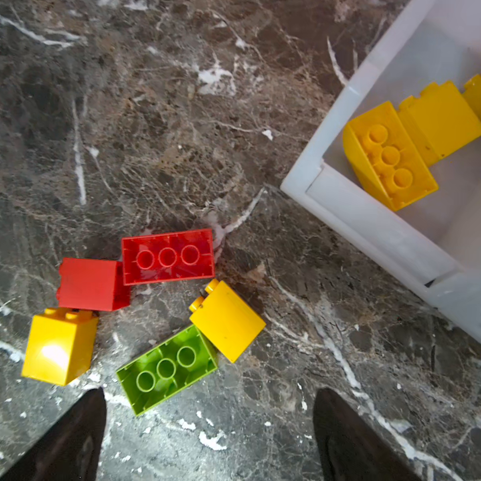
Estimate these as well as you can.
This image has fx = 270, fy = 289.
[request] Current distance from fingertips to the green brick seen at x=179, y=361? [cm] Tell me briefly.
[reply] Roughly 9.1 centimeters.
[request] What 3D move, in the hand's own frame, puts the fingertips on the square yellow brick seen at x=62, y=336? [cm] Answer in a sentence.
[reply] The gripper should go 9.8 centimeters left, 4.3 centimeters down and 7.3 centimeters forward.
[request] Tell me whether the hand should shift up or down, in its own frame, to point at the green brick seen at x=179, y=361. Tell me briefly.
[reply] Go down.
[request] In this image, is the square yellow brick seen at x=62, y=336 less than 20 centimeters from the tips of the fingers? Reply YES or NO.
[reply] YES
